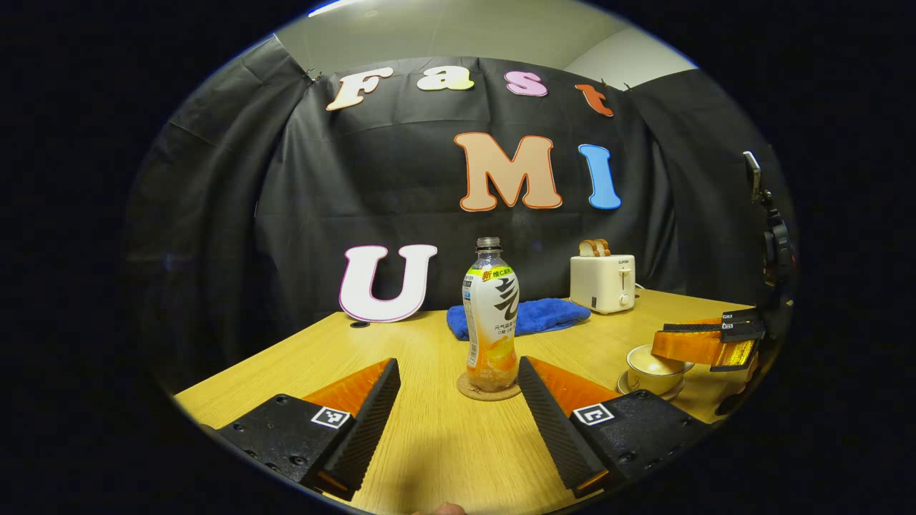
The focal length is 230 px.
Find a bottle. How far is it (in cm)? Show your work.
Pixel: (491, 322)
Edges: (466, 318), (516, 319)
Apparent size = sqrt((516 - 466)^2 + (319 - 318)^2) = 50 px
Actual size ≈ 5.4 cm
Depth = focal length * actual size / apparent size = 230 * 5.4 / 50 = 24.8 cm
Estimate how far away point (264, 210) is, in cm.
53.2
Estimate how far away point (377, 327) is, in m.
0.54
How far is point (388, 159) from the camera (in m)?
0.71
